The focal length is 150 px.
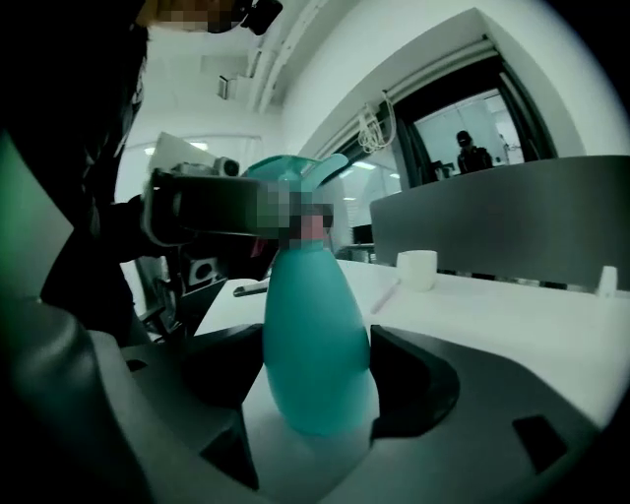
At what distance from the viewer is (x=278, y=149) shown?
1666 millimetres

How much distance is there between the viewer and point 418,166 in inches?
28.24

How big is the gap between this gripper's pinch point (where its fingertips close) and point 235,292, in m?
0.371

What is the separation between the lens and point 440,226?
0.318m

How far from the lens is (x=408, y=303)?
23.9 cm

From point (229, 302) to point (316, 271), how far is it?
379mm

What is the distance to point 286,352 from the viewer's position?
0.063m

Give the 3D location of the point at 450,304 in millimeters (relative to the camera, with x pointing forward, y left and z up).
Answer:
(198, -230, -89)

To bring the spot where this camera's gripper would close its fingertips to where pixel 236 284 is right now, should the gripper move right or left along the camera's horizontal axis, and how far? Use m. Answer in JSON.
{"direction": "left", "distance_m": 0.297}

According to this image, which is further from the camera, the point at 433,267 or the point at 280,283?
the point at 433,267

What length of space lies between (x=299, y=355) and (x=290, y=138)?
1.901 meters

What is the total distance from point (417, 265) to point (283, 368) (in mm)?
299

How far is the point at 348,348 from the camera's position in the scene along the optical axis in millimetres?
65

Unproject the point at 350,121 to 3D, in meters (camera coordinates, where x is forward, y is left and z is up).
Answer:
(0.854, -0.247, 0.947)

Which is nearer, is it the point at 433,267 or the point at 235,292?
the point at 433,267

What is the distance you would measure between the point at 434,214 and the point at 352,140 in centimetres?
106.0

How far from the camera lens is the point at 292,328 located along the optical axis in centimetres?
6.4

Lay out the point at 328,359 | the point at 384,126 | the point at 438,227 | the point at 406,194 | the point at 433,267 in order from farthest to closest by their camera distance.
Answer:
the point at 384,126 > the point at 406,194 > the point at 438,227 > the point at 433,267 > the point at 328,359

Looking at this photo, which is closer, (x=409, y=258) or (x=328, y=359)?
(x=328, y=359)

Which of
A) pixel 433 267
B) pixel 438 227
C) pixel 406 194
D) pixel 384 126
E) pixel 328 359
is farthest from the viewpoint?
pixel 384 126

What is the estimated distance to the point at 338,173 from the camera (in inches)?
65.11

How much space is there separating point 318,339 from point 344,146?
1400mm

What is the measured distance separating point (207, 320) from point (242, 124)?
226.9 centimetres

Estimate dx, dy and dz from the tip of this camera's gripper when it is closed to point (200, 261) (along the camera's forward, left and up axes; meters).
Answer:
(0.005, 0.096, 0.046)

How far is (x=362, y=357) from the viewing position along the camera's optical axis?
68 millimetres

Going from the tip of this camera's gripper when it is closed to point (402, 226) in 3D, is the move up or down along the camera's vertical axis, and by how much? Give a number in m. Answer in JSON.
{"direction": "up", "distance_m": 0.135}

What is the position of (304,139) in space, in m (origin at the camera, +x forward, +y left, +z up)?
(1.142, 0.107, 1.017)
